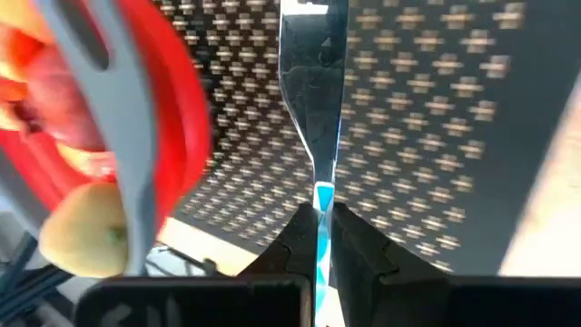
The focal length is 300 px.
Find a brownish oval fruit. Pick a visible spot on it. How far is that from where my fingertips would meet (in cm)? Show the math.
Where the fingertips would meet: at (320, 216), depth ≈ 10.9 cm
Brownish oval fruit: at (83, 232), depth ≈ 13.7 cm
Forward = object depth - fingertip depth = 13.7 - 10.9 = 2.8 cm
Right of the fingertips ≈ -10.8 cm
Down from the fingertips ≈ 1.2 cm
Distance = √(forward² + right² + down²) = √(2.8² + (-10.8)² + 1.2²) = 11.2 cm
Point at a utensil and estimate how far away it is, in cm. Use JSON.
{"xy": [313, 23], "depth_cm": 9.0}
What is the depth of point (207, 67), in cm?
17.3
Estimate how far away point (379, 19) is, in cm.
11.5
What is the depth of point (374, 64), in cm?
12.2
